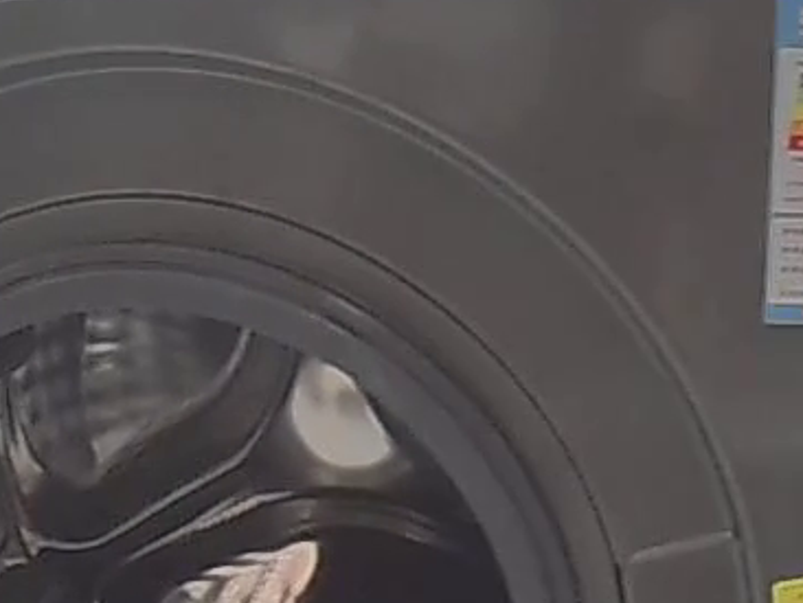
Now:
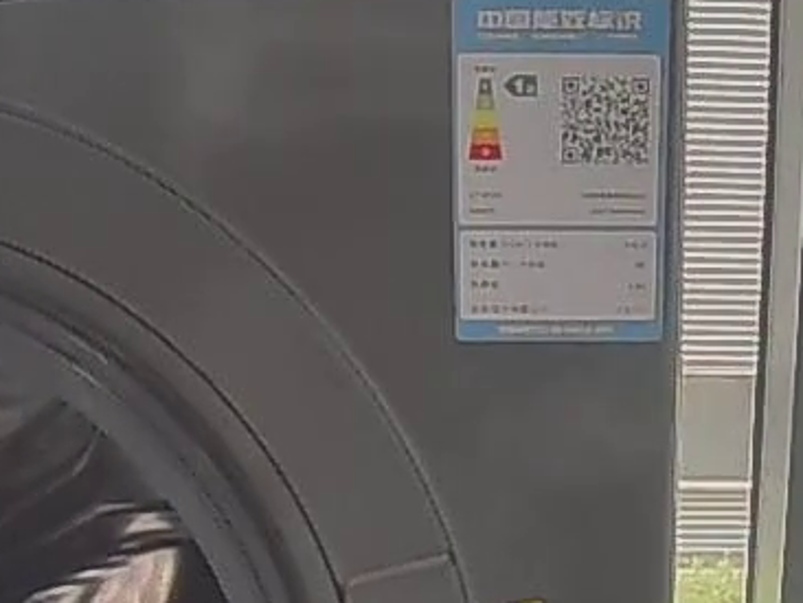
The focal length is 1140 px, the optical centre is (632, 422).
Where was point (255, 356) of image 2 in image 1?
[554, 337]
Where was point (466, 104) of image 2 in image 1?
[785, 97]
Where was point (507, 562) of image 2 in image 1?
[789, 538]
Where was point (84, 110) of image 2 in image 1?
[394, 89]
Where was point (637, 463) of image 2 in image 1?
out of view
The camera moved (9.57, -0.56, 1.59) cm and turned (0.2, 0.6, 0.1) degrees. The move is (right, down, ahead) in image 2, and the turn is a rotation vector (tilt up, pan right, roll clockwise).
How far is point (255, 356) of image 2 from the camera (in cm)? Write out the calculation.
Match in image 1: (554, 337)
Lens distortion: too large to triangulate
Depth ≈ 37.3 cm
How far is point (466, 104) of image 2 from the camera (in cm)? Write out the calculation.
Match in image 1: (785, 97)
Lens distortion: too large to triangulate
Depth ≈ 34.2 cm
